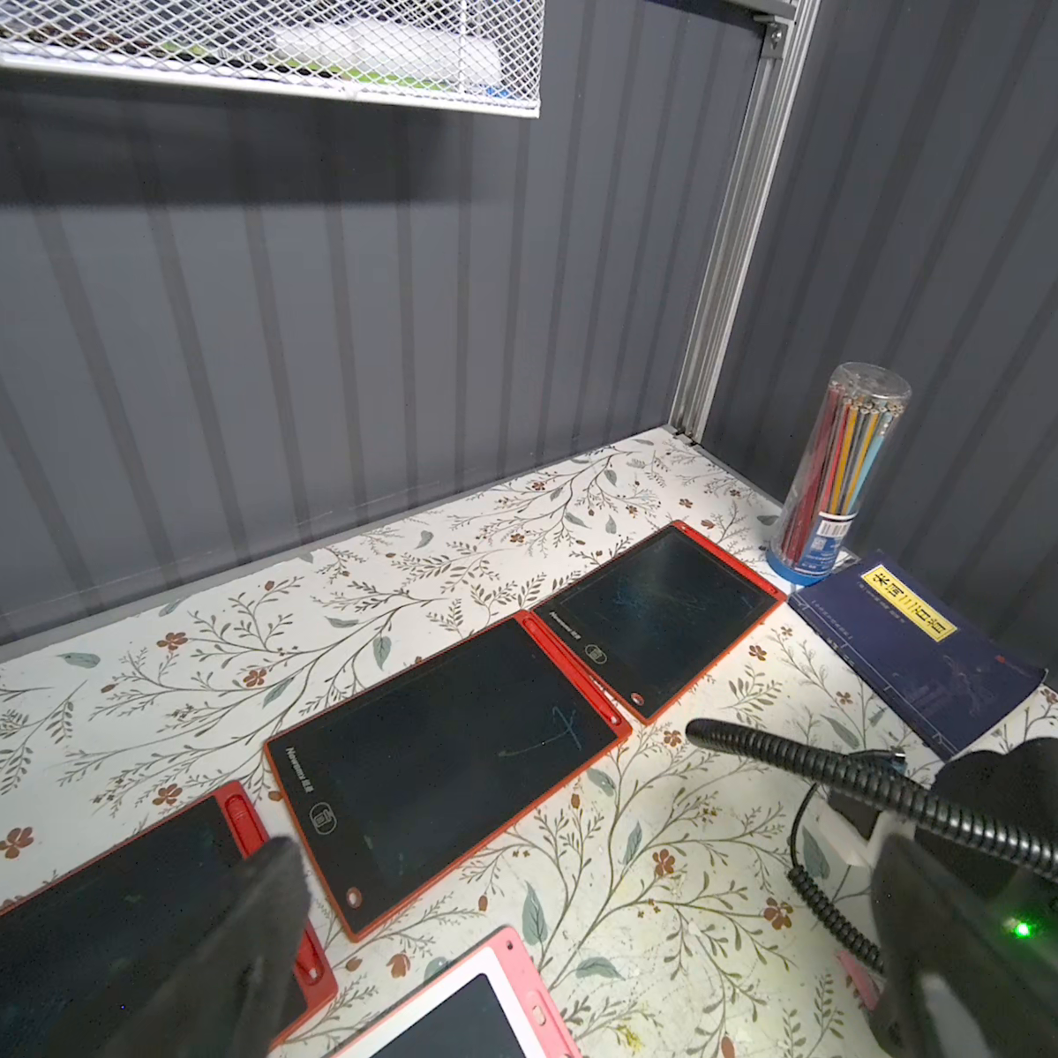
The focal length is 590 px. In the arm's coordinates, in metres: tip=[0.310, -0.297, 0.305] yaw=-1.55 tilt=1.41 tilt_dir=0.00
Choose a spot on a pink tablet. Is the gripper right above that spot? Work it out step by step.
Pink tablet: at (482, 1012)
Spot straight below the gripper: below the picture
Gap right in the picture ≈ -0.019 m
Gap up in the picture ≈ 0.065 m
Picture right, in the arm's axes = (cos(yaw), sin(yaw)) = (cos(-1.55), sin(-1.55)) = (0.021, -1.000)
Picture up, in the arm's axes = (-sin(yaw), cos(yaw)) = (1.000, 0.021)
Move = gap right × picture right + gap up × picture up = -0.019 × (0.021, -1.000) + 0.065 × (1.000, 0.021) = (0.065, 0.020) m
New position = tip + move = (0.310, -0.297) + (0.065, 0.020) = (0.375, -0.277) m
Length of the move = √(0.065² + 0.020²) = 0.068 m
Lined up (within 0.02 m)? 0.068 ≥ 0.02, so no
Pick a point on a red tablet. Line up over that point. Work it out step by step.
Red tablet: at (429, 759)
Spot straight below the gripper: below the picture
Gap right in the picture ≈ -0.073 m
Gap up in the picture ≈ 0.196 m
Picture right, in the arm's axes = (cos(yaw), sin(yaw)) = (cos(-1.55), sin(-1.55)) = (0.021, -1.000)
Picture up, in the arm's axes = (-sin(yaw), cos(yaw)) = (1.000, 0.021)
Move = gap right × picture right + gap up × picture up = -0.073 × (0.021, -1.000) + 0.196 × (1.000, 0.021) = (0.194, 0.077) m
New position = tip + move = (0.310, -0.297) + (0.194, 0.077) = (0.504, -0.220) m
Length of the move = √(0.194² + 0.077²) = 0.209 m
Lined up already (within 0.02 m)? 0.209 ≥ 0.02, so no
